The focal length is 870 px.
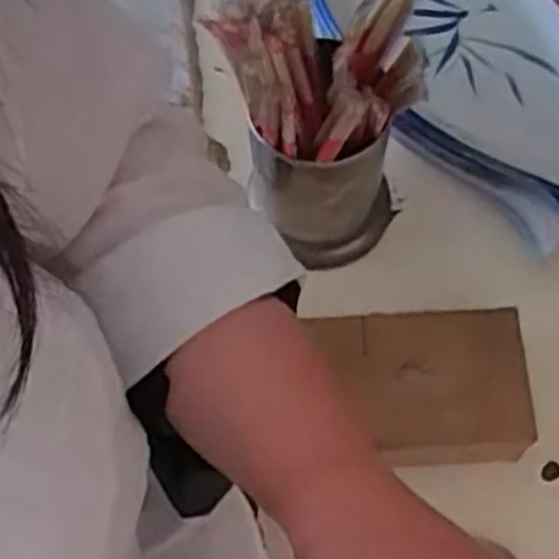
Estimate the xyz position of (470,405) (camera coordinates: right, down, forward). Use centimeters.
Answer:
(13.4, 8.8, 61.3)

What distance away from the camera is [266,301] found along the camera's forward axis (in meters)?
0.38

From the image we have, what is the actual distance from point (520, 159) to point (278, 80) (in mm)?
274

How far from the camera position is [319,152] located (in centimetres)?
55.1

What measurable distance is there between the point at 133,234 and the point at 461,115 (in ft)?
1.29

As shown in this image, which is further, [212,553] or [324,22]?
[324,22]

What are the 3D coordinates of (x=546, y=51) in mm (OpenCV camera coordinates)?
(217, -184, 690)

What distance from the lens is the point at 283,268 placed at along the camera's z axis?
399 mm

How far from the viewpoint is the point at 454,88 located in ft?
2.32

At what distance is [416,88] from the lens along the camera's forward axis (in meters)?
0.51

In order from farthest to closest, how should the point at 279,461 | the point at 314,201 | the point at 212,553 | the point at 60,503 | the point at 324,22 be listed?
the point at 324,22 > the point at 314,201 > the point at 212,553 > the point at 279,461 > the point at 60,503

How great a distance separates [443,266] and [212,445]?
401 millimetres

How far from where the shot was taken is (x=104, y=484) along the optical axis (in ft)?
0.92

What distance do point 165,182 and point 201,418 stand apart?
0.11 metres

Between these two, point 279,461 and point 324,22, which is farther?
point 324,22

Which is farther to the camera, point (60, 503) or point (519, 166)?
point (519, 166)

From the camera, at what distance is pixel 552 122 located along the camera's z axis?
0.69 meters

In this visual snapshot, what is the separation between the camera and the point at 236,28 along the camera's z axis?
50.2cm

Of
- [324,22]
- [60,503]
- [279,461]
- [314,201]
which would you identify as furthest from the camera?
[324,22]

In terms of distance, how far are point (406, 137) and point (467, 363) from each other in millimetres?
197

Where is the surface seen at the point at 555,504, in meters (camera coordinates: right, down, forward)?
(0.206, 0.167, 0.656)

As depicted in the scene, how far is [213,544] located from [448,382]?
211 mm

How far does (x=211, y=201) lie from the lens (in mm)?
403
